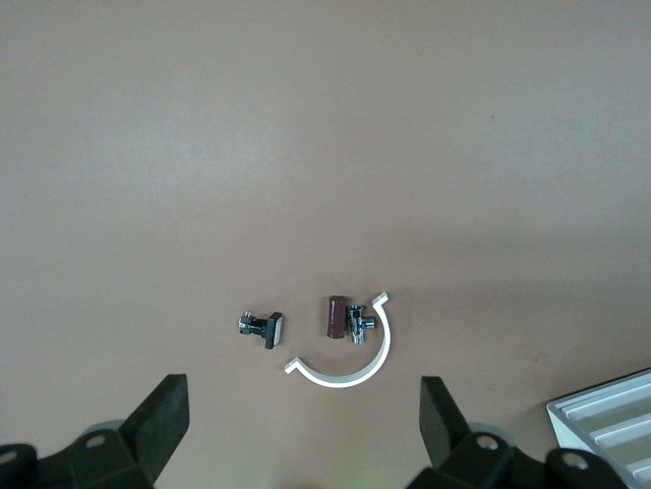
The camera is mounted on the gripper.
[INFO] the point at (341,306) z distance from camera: 604 millimeters.
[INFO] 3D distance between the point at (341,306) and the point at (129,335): 347 millimeters.
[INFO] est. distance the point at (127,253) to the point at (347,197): 354 millimeters.
